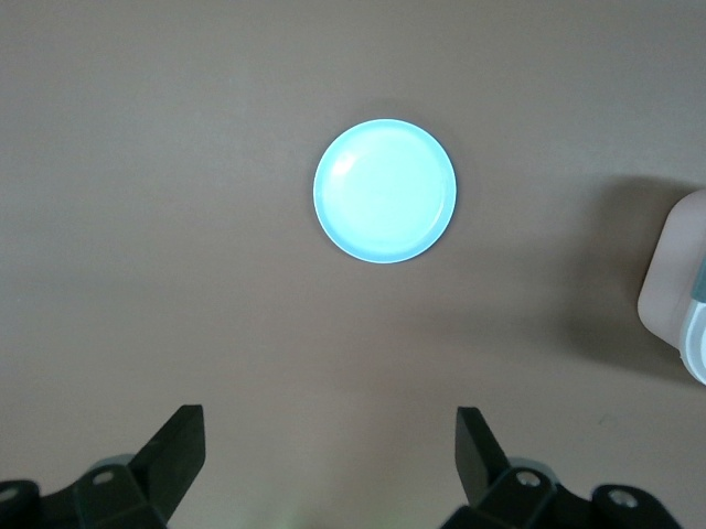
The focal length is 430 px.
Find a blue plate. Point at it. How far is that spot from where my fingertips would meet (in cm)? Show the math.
Where the fingertips would meet: pixel (329, 430), depth ≈ 16.4 cm
Blue plate: pixel (386, 181), depth ≈ 56.5 cm
Forward = object depth - fingertip depth = 56.5 - 16.4 = 40.1 cm
Right of the fingertips ≈ 5.0 cm
Down from the fingertips ≈ -17.9 cm
Straight-line distance = sqrt(forward^2 + right^2 + down^2) = sqrt(40.1^2 + 5.0^2 + (-17.9)^2) = 44.2 cm
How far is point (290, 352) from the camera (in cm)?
62.2
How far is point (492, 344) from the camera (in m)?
0.597
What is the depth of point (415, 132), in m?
0.544
